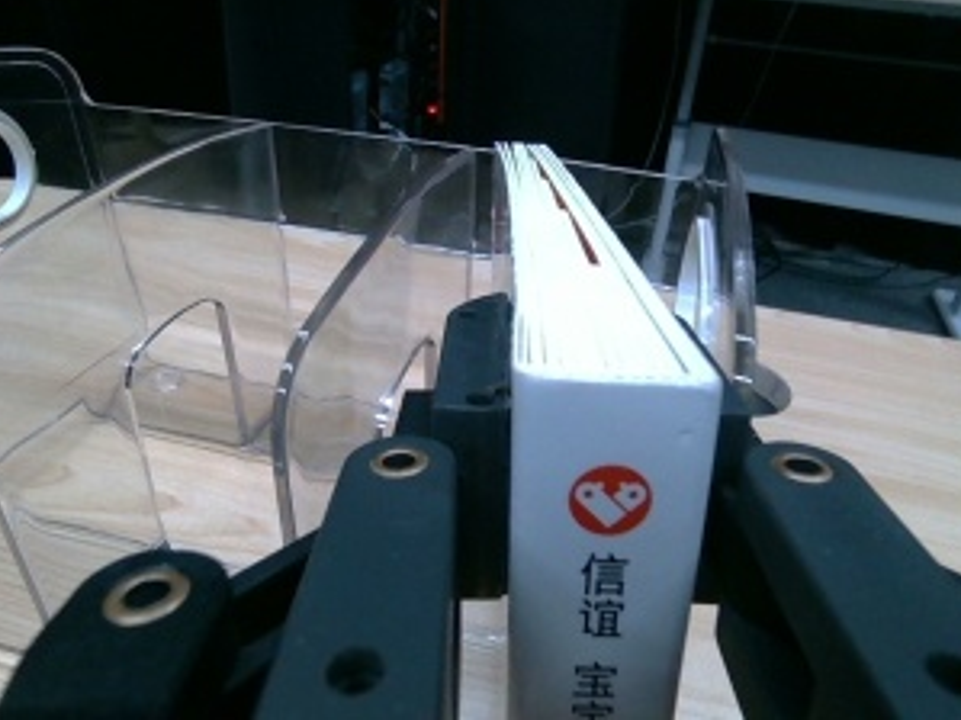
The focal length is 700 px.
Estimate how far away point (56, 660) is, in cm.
5.1
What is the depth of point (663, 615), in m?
0.07
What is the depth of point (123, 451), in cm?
20.9
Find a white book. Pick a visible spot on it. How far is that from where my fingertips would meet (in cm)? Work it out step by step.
Where the fingertips would meet: at (558, 374), depth ≈ 11.2 cm
White book: at (605, 416), depth ≈ 6.8 cm
Ahead = object depth − fingertip depth = 6.8 − 11.2 = -4.4 cm
Right of the fingertips ≈ 0.1 cm
Down from the fingertips ≈ 0.1 cm
Total distance = √(ahead² + right² + down²) = √((-4.4)² + 0.1² + 0.1²) = 4.4 cm
